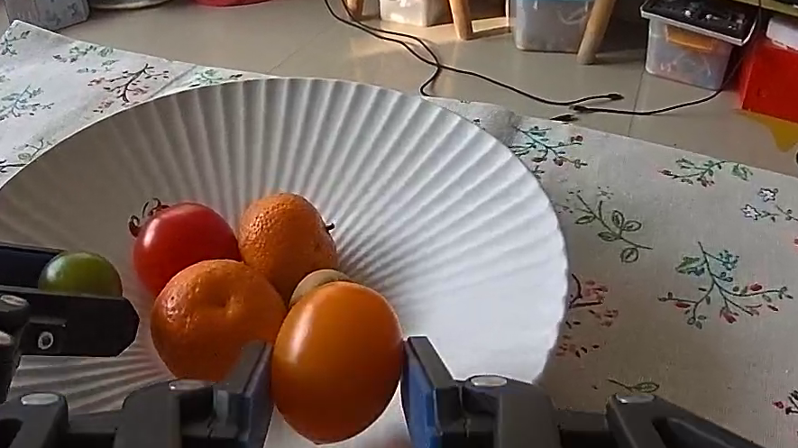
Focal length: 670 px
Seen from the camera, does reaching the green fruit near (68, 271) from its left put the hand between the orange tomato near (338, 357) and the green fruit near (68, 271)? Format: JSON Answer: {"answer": "no"}
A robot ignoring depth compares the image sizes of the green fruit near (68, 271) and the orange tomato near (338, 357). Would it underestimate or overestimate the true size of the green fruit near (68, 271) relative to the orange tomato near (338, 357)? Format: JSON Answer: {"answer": "underestimate"}
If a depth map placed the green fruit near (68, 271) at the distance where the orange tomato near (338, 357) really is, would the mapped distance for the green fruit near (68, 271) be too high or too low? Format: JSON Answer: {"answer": "too low"}
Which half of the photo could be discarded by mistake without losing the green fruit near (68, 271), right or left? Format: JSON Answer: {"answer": "right"}
